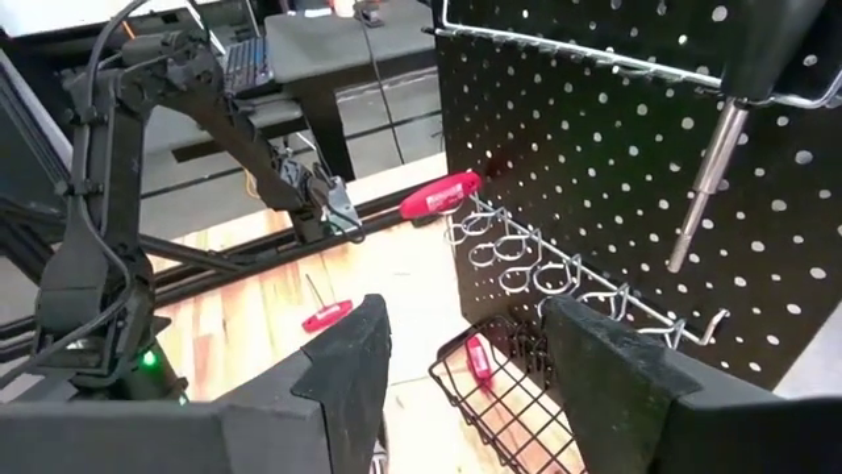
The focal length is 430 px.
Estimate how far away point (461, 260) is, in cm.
50.1
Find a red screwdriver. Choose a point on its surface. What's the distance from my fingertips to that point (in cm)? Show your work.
Where the fingertips would meet: at (470, 310), depth ≈ 10.9 cm
Red screwdriver: at (441, 198), depth ≈ 36.9 cm
Ahead = object depth - fingertip depth = 36.9 - 10.9 = 26.0 cm
Right of the fingertips ≈ 0.0 cm
Down from the fingertips ≈ -5.3 cm
Straight-line distance = sqrt(ahead^2 + right^2 + down^2) = sqrt(26.0^2 + 0.0^2 + (-5.3)^2) = 26.5 cm
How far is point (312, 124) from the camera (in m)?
0.988
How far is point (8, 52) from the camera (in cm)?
227.4
